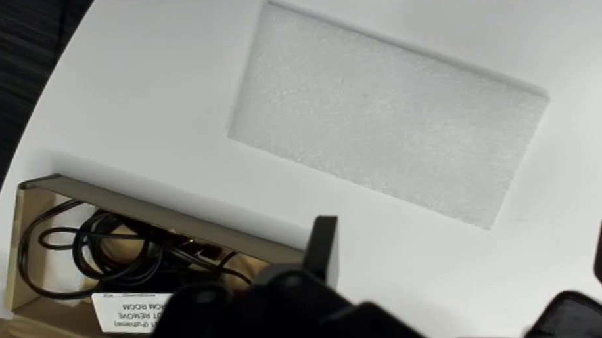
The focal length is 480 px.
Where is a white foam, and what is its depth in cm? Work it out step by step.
Pixel: (386, 117)
Opposite edges: (247, 68), (518, 162)
Apparent size = √((518 - 247)² + (162 - 68)²) = 287 px
Real size ≈ 23.2 cm
Depth = focal length × real size / apparent size = 480 × 23.2 / 287 = 38.8 cm
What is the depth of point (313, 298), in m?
0.109
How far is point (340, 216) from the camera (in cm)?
41.4
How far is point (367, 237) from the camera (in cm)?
41.6
